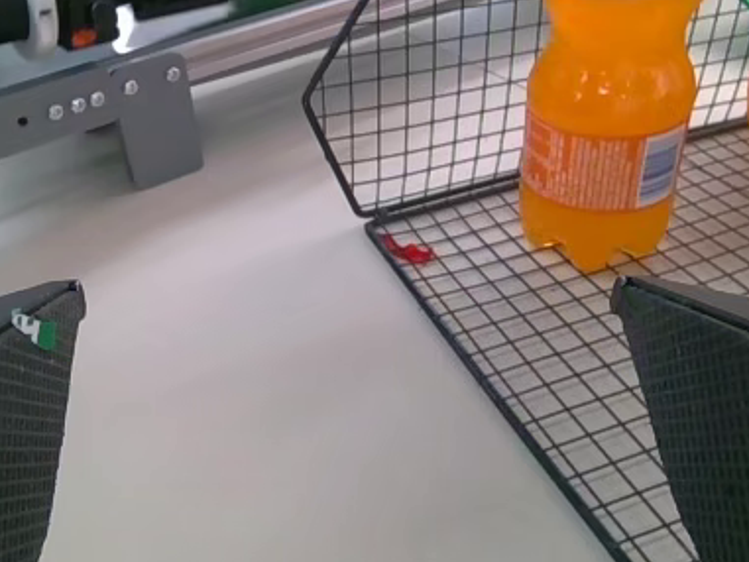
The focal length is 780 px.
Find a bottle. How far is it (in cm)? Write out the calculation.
Pixel: (612, 87)
Endpoints: (549, 42), (691, 63)
Size in pixels = √((691 − 549)² + (63 − 42)²) = 144 px
Actual size ≈ 5.0 cm
Depth = focal length × actual size ÷ size in pixels = 780 × 5.0 ÷ 144 = 27.1 cm
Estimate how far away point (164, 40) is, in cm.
40.0
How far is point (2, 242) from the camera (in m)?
0.395
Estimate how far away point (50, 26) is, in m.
0.350
